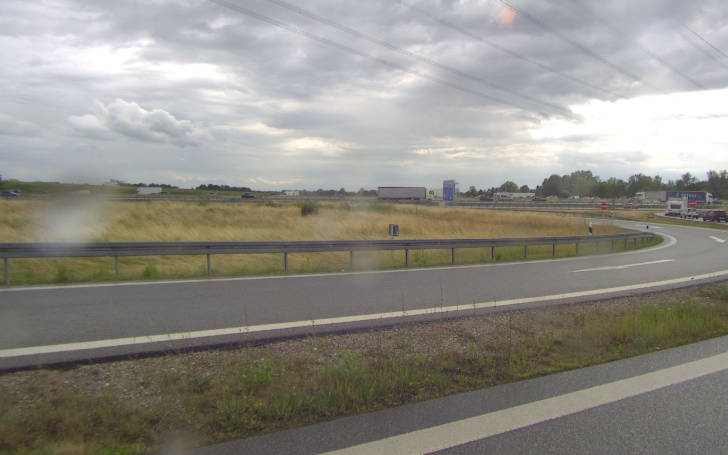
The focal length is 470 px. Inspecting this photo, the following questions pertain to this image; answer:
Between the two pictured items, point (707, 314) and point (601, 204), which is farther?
point (601, 204)

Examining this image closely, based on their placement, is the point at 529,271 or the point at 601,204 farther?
the point at 601,204

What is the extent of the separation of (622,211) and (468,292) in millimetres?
50971

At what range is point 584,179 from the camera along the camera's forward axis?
52591 mm

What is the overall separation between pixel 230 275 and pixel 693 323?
891 cm

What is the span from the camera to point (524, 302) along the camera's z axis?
7773 mm

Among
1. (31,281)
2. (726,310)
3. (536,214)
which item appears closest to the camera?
(726,310)

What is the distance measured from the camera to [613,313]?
6.27 meters

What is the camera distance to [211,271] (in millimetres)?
11503

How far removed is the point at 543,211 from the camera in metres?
49.1

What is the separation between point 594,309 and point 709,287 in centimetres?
478

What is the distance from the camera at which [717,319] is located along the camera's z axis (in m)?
6.76

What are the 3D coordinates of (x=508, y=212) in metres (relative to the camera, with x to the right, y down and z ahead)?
(15.73, -1.58, 50.16)

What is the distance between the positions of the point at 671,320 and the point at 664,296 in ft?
4.44

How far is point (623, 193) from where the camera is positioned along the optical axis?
5102 cm

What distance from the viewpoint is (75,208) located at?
2969cm

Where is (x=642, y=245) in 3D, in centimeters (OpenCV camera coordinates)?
(1368, 86, 2250)

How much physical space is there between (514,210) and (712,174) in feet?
69.6

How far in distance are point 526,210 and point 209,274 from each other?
48417mm

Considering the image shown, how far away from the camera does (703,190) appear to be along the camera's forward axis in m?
49.3

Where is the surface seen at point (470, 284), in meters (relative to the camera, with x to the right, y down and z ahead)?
(2.16, 1.10, 9.36)

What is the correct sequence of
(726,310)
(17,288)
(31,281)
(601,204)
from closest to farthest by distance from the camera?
(726,310)
(17,288)
(31,281)
(601,204)
